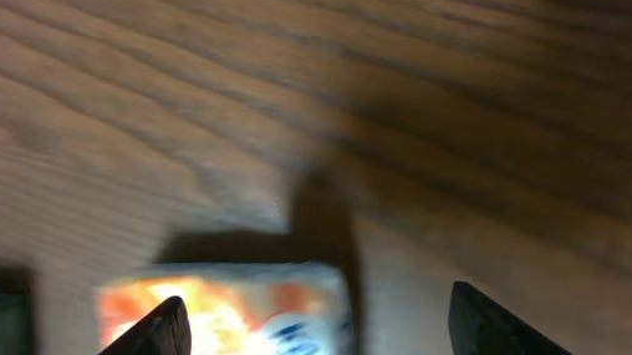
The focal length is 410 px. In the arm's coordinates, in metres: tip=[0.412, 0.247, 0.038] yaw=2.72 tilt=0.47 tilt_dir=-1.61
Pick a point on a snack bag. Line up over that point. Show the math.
Snack bag: pixel (268, 310)
Spot straight below the gripper: (325, 293)
Offset right in the image ≈ -0.016 m
Offset up in the image ≈ -0.005 m
Image right, in the arm's axes = (cos(yaw), sin(yaw)) = (cos(2.72), sin(2.72)) = (-0.912, 0.409)
Image up, in the arm's axes = (-sin(yaw), cos(yaw)) = (-0.409, -0.912)
Move = offset right · image right + offset up · image up = -0.016 · (-0.912, 0.409) + (-0.005) · (-0.409, -0.912) = (0.017, -0.002) m
Target = tip + move = (0.412, 0.247) + (0.017, -0.002) = (0.429, 0.245) m
Length of the move = √(0.017² + (-0.002)²) = 0.017 m
Lined up before moving (within 0.02 m)? 0.017 < 0.02, so yes
